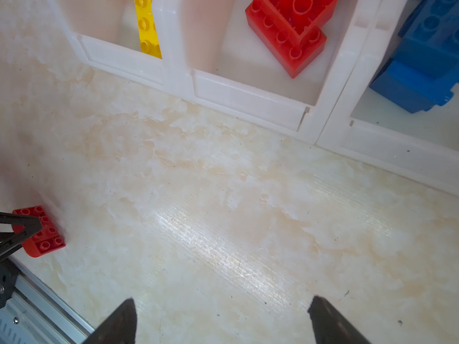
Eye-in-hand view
To get the tool pointing straight at the blue brick at (416, 91), which way do I go and by how much? Answer in a sentence.

In the wrist camera view, aligning the jaws with the blue brick at (416, 91) takes a move of 13.1 centimeters right and 7.6 centimeters up.

From the jaws, how far left or right is the red lego at (45, 241)? Answer in a sentence.

With respect to the gripper tips, the lateral displacement of the red lego at (45, 241) is 21.8 centimeters left.

Distance the end effector must still advance to come level with the red lego at (45, 241)? Answer in a sentence.

The axial distance from the jaws to the red lego at (45, 241) is 15.5 centimeters.

How far in front of the tool tip does the blue brick at (416, 91) sit along the gripper's axis, ignoring sideways offset? Answer in a sentence.

Only counting the approach direction, the blue brick at (416, 91) is forward of the fingertip plane by 9.3 centimeters.

